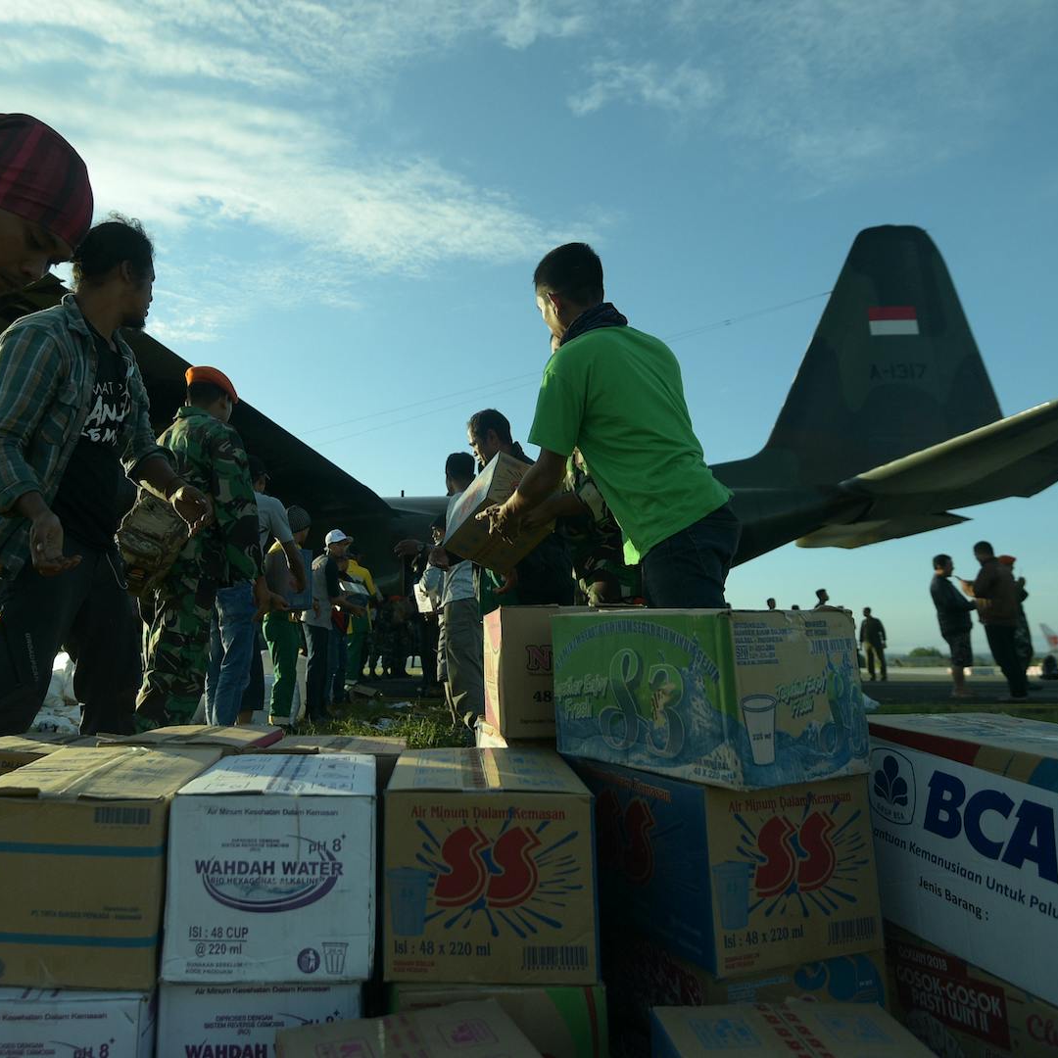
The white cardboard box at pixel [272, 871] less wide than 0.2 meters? no
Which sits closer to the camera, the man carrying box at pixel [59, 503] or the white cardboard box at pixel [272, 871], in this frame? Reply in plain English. That's the white cardboard box.
